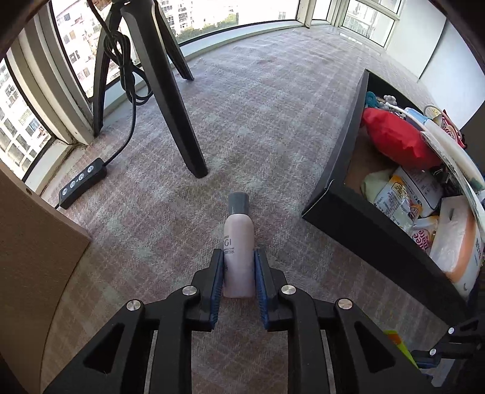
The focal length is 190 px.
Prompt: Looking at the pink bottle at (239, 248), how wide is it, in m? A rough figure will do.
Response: 0.02

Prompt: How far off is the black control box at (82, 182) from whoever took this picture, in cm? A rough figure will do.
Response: 13

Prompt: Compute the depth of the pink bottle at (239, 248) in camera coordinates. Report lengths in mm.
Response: 110

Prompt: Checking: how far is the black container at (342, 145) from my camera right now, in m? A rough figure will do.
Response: 0.11

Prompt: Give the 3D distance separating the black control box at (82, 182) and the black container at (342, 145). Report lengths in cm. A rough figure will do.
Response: 23

